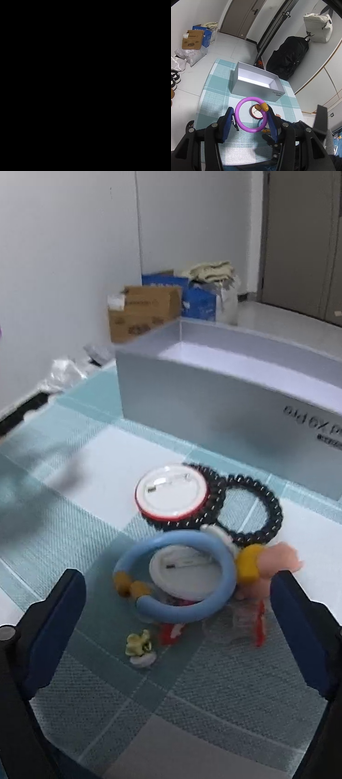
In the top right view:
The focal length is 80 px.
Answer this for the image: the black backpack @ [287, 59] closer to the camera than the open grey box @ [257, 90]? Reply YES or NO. NO
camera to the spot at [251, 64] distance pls It's 1297 millimeters away.
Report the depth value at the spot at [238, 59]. That's 1237 millimeters.
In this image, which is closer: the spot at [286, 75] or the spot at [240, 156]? The spot at [240, 156] is in front.
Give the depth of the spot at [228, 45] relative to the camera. About 1454 millimeters.
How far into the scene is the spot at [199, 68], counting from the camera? 742 millimeters, roughly.
